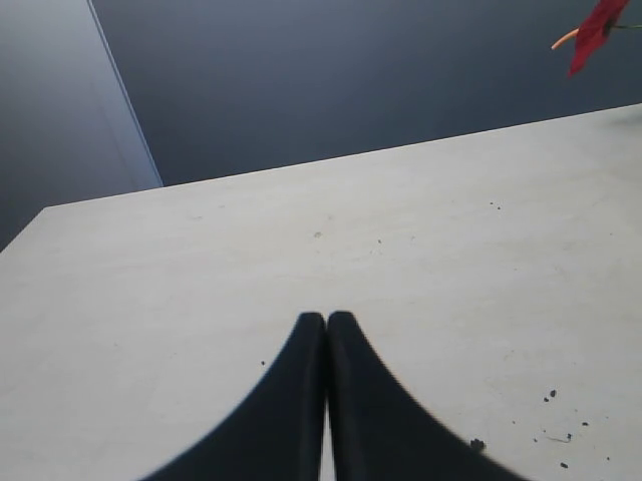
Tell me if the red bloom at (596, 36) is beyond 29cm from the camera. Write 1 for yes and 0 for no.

1

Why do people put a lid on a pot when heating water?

The lid keeps heat and steam in, so the water boils faster.

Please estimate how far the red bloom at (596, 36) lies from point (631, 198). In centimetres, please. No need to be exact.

around 21cm

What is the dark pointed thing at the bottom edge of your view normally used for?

It looks like the tips of your gripper, which are used for grasping and holding things.

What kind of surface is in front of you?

A pale, flat tabletop with dark specks

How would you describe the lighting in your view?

Soft and fairly even

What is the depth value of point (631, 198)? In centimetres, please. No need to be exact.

around 49cm

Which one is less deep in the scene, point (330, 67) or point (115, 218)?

point (115, 218)

